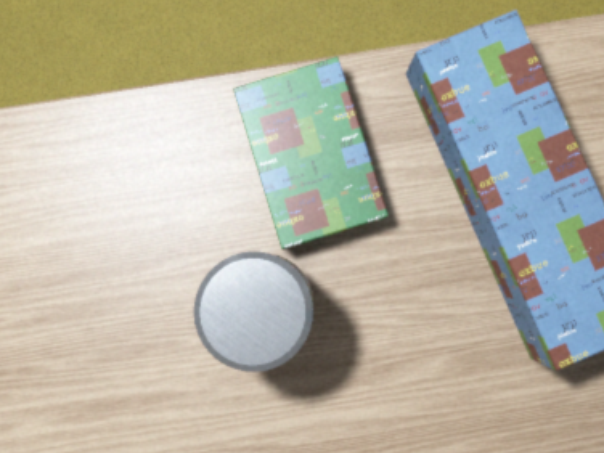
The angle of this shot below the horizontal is 88°.
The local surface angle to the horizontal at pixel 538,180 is 0°.
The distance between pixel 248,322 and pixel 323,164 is 5 in.
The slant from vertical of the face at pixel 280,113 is 90°.
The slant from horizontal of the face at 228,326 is 0°.
